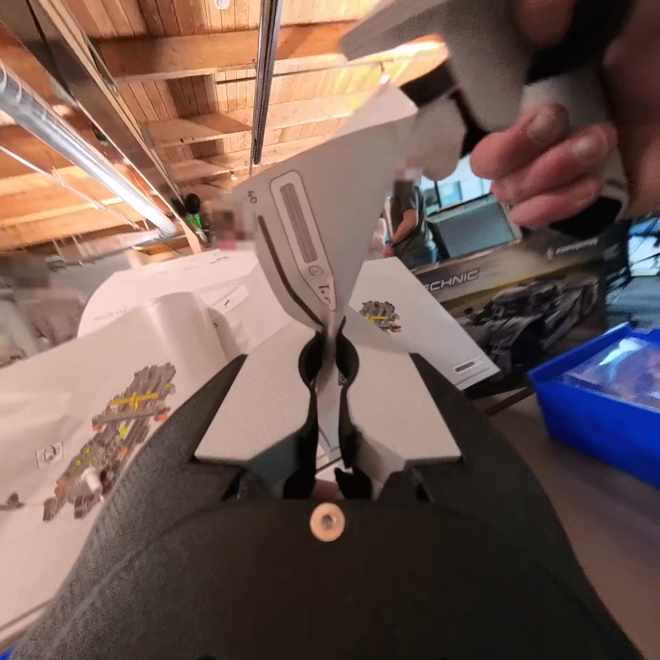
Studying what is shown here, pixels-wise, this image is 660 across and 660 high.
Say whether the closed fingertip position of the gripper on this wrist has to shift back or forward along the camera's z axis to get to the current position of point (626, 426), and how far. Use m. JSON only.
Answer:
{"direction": "forward", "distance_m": 0.143}

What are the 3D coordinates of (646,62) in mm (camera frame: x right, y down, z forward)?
(140, -119, 123)

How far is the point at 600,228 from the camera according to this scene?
160 mm

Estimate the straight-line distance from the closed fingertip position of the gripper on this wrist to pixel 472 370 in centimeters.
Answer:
19.9

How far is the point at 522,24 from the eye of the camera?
0.105 meters

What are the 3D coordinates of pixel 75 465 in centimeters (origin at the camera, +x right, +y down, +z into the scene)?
(-17.9, 9.5, 19.5)

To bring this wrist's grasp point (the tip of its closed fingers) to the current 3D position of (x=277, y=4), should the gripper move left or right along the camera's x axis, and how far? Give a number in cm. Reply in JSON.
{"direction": "left", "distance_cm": 39.9}

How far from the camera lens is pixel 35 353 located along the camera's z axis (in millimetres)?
3136

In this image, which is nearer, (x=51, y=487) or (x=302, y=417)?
(x=302, y=417)

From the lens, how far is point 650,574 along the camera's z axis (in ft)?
0.766

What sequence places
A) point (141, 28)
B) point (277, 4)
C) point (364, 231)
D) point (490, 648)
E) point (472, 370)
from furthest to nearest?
point (141, 28)
point (277, 4)
point (472, 370)
point (364, 231)
point (490, 648)

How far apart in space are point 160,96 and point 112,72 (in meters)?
0.858

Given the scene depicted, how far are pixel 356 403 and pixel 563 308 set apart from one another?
0.570 meters

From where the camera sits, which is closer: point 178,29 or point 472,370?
point 472,370

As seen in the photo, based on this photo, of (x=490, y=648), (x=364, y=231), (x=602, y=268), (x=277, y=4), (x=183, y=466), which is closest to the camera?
(x=490, y=648)

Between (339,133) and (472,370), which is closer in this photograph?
(339,133)

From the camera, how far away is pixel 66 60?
5.558 feet

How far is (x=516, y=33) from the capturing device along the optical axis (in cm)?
10.6

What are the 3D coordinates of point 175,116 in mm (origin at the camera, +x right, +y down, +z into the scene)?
(-2040, -2825, 3655)

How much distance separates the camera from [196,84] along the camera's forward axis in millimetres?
3223

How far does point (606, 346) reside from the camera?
0.420 m

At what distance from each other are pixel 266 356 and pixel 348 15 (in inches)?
172.26

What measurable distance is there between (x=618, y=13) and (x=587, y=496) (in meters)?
0.404

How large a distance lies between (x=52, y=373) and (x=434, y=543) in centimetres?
31.5

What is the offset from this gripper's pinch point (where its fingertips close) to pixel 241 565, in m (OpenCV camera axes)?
(-0.014, 0.053, -0.108)

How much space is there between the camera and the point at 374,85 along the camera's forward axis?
4321 millimetres
